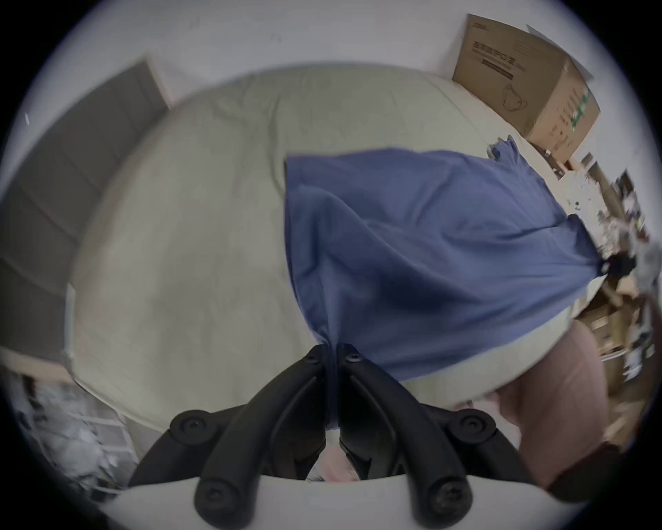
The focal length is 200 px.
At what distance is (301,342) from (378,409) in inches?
4.84

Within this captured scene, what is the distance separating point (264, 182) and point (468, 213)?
0.279m

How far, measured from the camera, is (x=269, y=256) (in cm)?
20.0

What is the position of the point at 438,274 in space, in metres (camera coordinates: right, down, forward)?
(0.107, 0.009, 0.179)

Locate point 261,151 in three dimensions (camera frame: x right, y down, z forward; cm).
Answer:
(-11.3, -18.5, 27.1)

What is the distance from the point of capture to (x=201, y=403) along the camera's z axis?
0.140 metres

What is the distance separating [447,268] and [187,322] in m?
0.287

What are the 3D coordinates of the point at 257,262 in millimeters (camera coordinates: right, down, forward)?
(-78, -4, 198)

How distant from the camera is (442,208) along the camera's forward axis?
0.219m

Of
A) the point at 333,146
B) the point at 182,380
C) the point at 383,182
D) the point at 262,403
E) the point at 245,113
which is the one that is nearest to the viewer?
the point at 262,403

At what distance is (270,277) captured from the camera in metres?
0.192

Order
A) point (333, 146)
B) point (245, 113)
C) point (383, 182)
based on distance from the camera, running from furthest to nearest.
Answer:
point (245, 113) → point (333, 146) → point (383, 182)

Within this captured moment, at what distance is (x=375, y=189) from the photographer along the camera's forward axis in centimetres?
22.8

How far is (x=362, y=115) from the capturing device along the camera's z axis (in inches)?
12.52

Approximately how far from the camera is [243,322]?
0.174 metres

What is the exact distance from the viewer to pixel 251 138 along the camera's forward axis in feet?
0.953

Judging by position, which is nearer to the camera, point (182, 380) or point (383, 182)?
point (182, 380)

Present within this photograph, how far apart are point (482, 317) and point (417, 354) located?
0.089 meters

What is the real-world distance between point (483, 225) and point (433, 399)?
0.723ft

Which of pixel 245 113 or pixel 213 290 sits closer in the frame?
pixel 213 290

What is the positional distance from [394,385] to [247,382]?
0.149 m

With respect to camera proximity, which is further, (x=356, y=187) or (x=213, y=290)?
(x=356, y=187)

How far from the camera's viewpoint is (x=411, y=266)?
173 millimetres
